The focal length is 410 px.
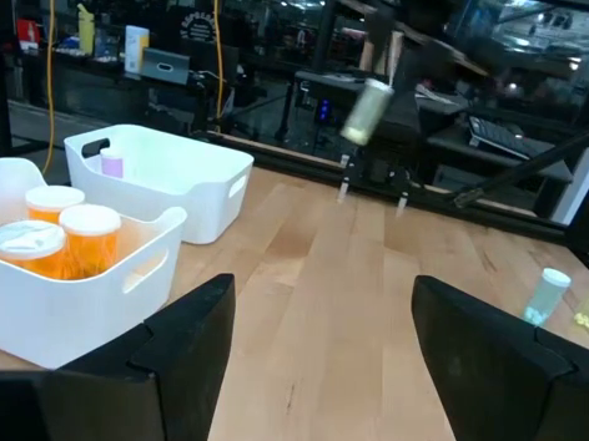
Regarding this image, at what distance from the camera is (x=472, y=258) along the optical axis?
58.2cm

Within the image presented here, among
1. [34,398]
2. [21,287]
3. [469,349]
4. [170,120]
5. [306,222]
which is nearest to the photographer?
[34,398]

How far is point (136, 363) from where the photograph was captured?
0.061 m

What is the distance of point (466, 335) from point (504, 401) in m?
0.014

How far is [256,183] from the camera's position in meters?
0.685

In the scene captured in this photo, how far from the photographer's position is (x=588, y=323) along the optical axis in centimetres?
47.1

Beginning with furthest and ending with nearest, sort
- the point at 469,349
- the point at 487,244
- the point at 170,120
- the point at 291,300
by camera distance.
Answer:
the point at 170,120
the point at 487,244
the point at 291,300
the point at 469,349

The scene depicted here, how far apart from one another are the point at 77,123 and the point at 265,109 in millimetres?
1472

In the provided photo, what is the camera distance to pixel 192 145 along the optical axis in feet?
1.787

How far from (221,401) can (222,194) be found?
9.07 inches

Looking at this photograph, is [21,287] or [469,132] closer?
[21,287]

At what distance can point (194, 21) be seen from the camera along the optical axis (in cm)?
219.6

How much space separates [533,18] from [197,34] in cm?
204.0

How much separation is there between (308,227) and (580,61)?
9.165ft

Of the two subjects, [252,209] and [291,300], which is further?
[252,209]

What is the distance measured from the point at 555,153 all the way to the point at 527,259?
0.682 feet

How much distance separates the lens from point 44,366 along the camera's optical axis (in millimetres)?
273

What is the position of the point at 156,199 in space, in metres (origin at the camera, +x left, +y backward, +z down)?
(0.149, -0.433, -0.022)

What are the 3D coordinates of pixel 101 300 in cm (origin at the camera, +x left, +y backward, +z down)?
(12.6, -26.1, 5.3)

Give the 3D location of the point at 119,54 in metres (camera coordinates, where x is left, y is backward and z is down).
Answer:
(0.944, -2.157, -0.895)

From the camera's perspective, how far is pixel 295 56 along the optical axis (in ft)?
8.610

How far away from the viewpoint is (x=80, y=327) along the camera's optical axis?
0.852ft
